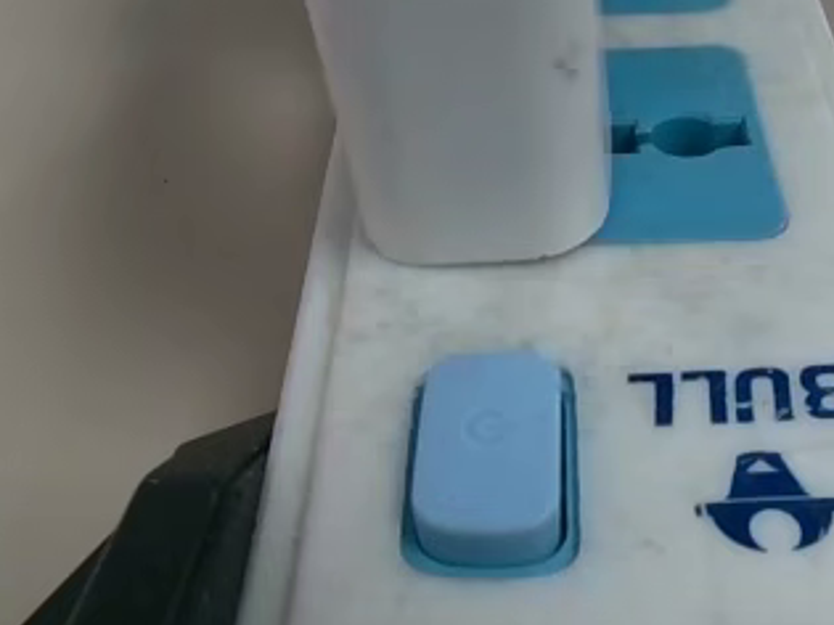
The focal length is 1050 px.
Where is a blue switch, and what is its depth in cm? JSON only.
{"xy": [488, 496], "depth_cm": 7.4}
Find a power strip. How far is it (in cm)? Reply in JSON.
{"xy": [787, 623], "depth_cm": 7.0}
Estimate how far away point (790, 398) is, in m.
0.08
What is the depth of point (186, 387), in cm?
12.5
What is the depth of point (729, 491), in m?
0.08
